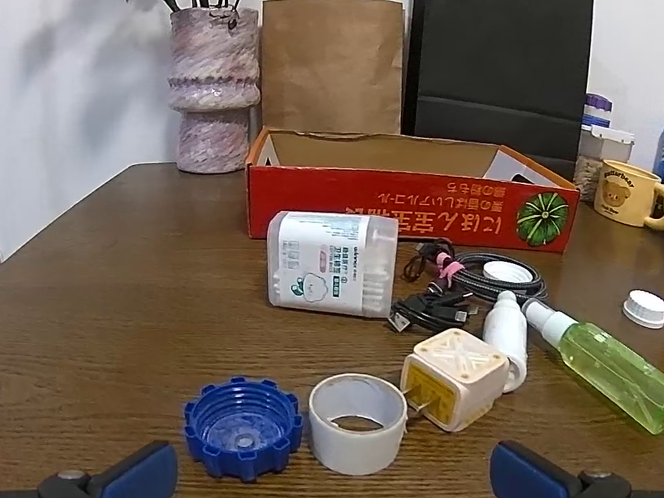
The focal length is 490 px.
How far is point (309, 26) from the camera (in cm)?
61.8
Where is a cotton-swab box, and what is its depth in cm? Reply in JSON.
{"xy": [330, 262], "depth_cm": 31.3}
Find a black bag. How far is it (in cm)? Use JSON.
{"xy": [495, 60], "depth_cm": 58.8}
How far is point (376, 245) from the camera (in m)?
0.305
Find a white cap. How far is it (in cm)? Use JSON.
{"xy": [645, 309], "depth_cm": 35.1}
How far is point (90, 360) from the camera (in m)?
0.278
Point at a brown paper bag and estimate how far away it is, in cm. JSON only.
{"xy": [330, 63], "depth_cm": 63.6}
